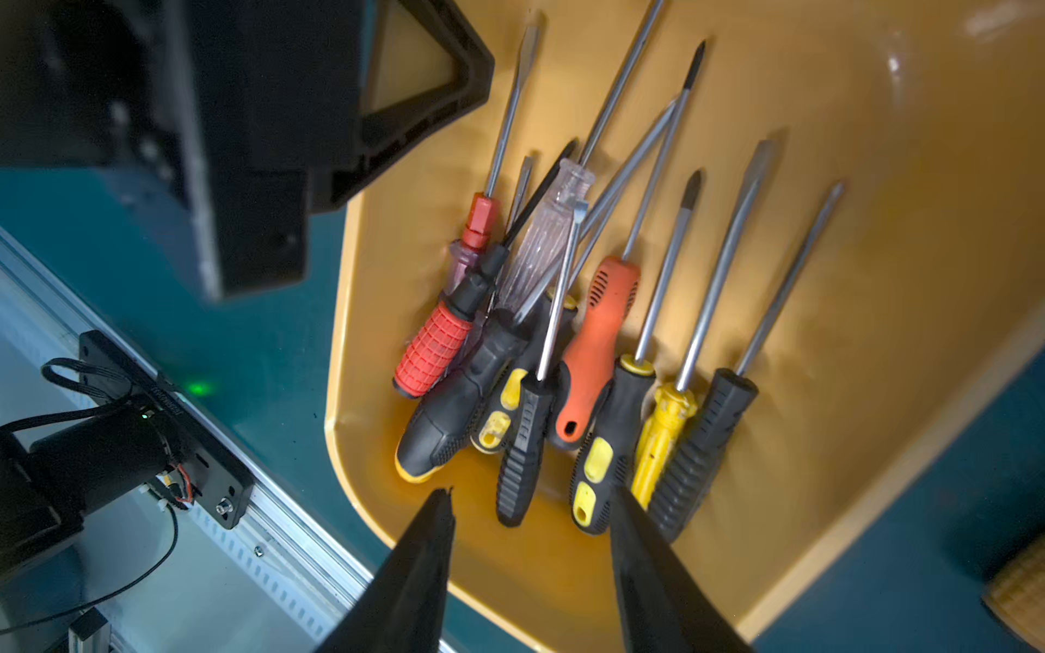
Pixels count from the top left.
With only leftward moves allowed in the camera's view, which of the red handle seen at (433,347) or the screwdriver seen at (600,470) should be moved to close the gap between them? the screwdriver
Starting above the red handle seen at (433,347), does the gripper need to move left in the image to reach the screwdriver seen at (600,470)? no
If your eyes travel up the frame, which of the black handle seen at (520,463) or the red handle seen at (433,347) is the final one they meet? the red handle
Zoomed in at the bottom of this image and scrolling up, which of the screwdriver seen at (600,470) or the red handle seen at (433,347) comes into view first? the screwdriver
